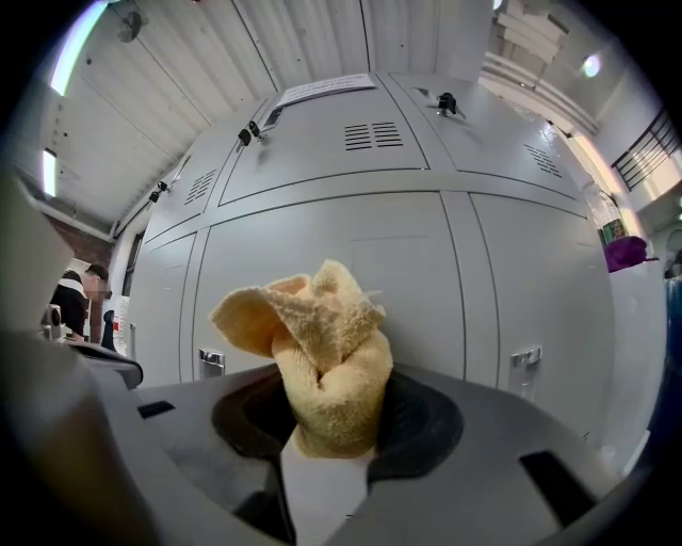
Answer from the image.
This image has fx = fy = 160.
Which is at a greater distance from the camera, the point at (203,175) or the point at (191,287)? Answer in a sentence.
That's the point at (203,175).

quick q: the point at (215,290) under 9.4 in from the cam? Write 1 for yes and 0 for no.
1

For this photo, is the point at (328,346) or the point at (487,284) closer to the camera? Answer in a sentence.
It looks like the point at (328,346) is nearer.

Report the point-to-point distance between the point at (426,368) and the point at (203,175). Use inches. Answer in a sentence.
The distance is about 16.7 in.

How much distance separates the camera from the point at (426,368) in inches? Tell me briefly.
Estimated at 3.7 in.

So is the point at (339,254) further from the camera than 6.5 in, would you say? Write 1 for yes and 0 for no.
0

I want to know how far the point at (191,287) is from the point at (339,254). Use inches. Tell me briefly.
Looks like 7.1 in.

